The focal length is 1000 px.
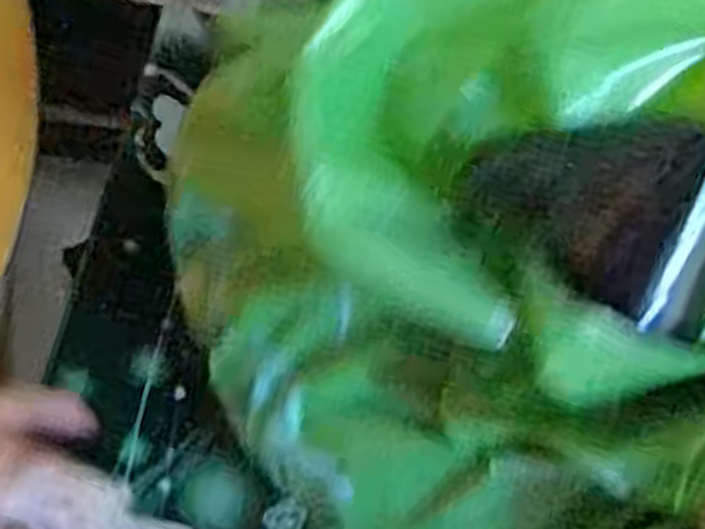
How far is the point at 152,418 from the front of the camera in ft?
1.50

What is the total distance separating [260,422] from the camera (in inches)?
11.81

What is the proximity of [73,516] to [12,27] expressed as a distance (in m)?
0.22

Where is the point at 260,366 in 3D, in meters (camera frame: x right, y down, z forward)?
(-0.028, 0.030, 0.297)

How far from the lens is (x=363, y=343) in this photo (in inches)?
10.85

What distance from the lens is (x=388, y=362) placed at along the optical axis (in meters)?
0.27

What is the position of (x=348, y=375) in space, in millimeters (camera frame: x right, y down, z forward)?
(-2, 31, 279)

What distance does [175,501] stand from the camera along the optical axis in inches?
18.06

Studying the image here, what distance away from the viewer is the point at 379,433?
274 mm

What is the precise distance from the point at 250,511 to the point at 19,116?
0.21m

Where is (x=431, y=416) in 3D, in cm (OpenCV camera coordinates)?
(2.0, 3.9, 25.9)

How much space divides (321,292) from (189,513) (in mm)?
219

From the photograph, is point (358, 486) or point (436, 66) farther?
point (358, 486)

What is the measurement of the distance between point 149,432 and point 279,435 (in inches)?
7.00

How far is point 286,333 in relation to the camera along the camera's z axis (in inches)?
11.44

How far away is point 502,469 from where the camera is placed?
0.858 ft

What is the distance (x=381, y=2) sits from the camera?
20.0 cm

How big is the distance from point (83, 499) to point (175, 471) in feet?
0.49

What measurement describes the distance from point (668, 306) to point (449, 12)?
77mm
